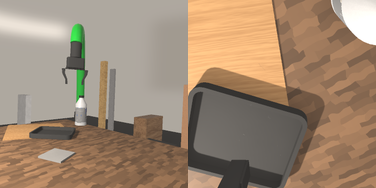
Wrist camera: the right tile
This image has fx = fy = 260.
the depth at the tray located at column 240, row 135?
Approx. 39.8 cm.
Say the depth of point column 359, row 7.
Approx. 18.9 cm.
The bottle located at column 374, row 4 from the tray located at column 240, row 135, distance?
Approx. 28.5 cm.
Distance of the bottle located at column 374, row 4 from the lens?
Approx. 17.6 cm.
